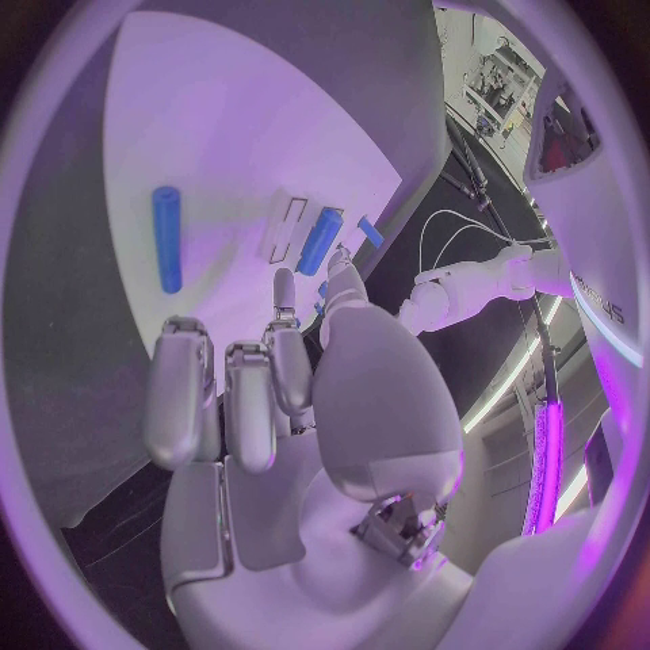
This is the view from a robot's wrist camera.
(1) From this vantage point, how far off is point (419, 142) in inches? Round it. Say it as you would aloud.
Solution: Nine inches
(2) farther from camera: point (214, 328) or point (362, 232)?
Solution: Point (362, 232)
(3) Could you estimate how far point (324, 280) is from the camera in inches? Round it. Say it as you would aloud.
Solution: Thirteen inches
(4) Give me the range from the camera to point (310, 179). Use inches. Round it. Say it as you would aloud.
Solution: Five inches
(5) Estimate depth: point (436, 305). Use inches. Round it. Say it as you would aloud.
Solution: Thirteen inches
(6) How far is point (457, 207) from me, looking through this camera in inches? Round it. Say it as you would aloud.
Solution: Twenty inches
